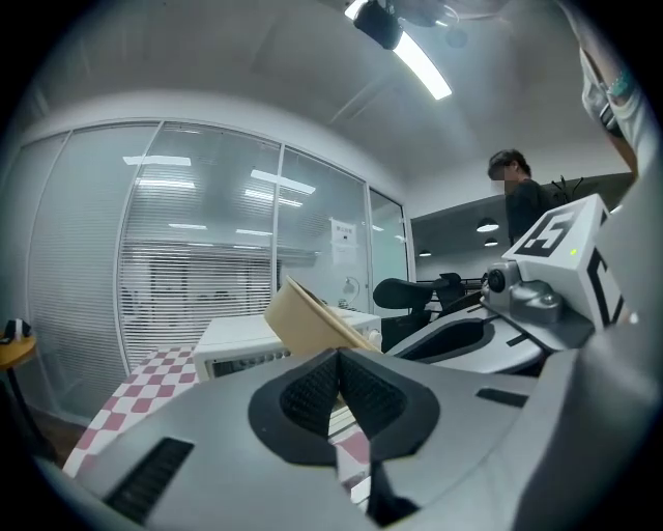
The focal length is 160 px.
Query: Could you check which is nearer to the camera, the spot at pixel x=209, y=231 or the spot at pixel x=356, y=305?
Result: the spot at pixel x=209, y=231
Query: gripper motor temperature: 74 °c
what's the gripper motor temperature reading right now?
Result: 74 °c
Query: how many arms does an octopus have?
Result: an octopus has eight arms.
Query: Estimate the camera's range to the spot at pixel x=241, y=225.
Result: 966 mm
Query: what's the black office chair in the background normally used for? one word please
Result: sitting
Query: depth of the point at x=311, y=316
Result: 123 mm
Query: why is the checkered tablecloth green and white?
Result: it's actually pinkish red and white
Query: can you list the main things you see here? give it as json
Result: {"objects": ["gripper jaws", "checkered cloth", "white appliance", "beige object", "glass partition", "blinds", "office chair", "person", "ceiling lights", "white block with black markings"]}
